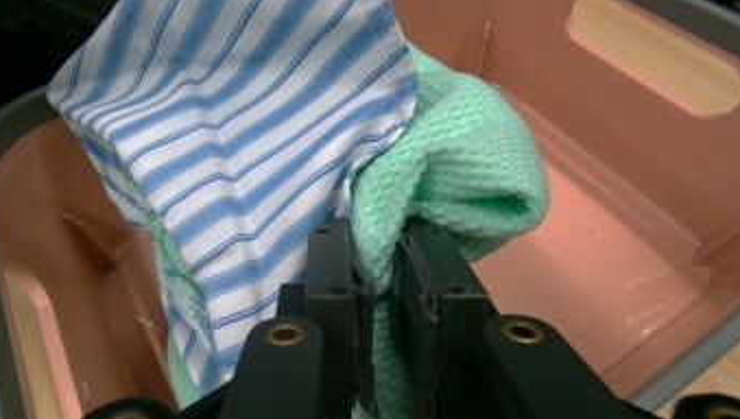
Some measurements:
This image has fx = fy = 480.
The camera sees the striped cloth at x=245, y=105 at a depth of 11 centimetres.
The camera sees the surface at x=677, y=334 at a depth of 16 centimetres.
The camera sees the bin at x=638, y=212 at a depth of 24 centimetres.
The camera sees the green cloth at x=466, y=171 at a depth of 9 centimetres.
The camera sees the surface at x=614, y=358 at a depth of 20 centimetres.
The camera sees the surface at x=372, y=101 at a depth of 10 centimetres.
